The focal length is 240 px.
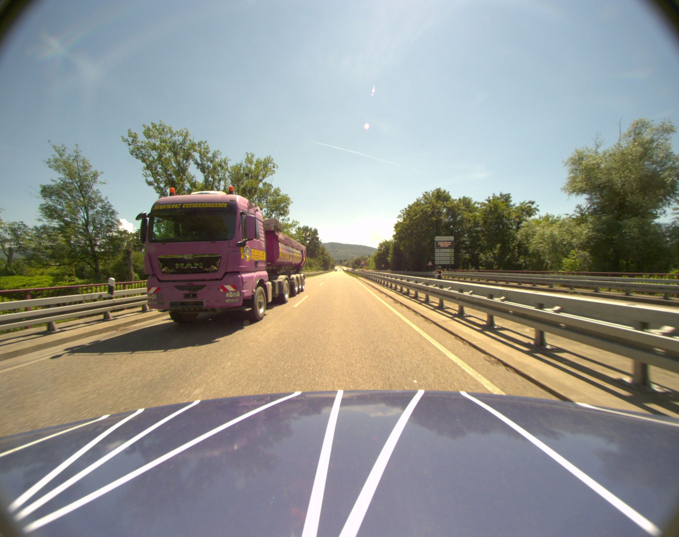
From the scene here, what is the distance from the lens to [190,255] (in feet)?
19.2

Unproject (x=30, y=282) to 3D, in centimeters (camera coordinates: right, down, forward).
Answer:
(-6770, 246, 5203)

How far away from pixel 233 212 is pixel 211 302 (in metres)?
2.33

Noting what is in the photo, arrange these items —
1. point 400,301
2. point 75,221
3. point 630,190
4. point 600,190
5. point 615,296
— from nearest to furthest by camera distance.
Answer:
point 400,301 < point 615,296 < point 630,190 < point 600,190 < point 75,221

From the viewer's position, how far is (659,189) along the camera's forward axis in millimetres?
20820

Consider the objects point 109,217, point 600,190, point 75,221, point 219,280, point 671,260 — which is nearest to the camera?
point 219,280

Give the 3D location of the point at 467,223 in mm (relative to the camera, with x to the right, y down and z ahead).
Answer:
(20635, -7822, 38771)

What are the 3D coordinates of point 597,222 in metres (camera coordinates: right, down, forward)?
(27.30, -5.19, 25.32)

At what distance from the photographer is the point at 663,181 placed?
20019 mm

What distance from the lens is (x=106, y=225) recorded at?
43562mm

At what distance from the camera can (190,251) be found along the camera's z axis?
19.1 feet

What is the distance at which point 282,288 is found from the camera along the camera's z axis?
33.6ft

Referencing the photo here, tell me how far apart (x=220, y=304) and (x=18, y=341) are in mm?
4534

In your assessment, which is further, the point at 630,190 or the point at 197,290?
the point at 630,190

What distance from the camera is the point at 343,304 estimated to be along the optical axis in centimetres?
1064

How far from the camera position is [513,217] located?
3092cm

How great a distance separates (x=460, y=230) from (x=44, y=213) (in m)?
67.4

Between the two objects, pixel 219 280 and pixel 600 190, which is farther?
pixel 600 190

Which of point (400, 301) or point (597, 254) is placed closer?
point (400, 301)

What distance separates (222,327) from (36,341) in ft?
12.6

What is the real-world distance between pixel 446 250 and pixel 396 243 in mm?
26032

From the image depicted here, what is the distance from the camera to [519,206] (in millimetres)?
31818

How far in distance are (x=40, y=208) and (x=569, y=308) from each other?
64.7 metres
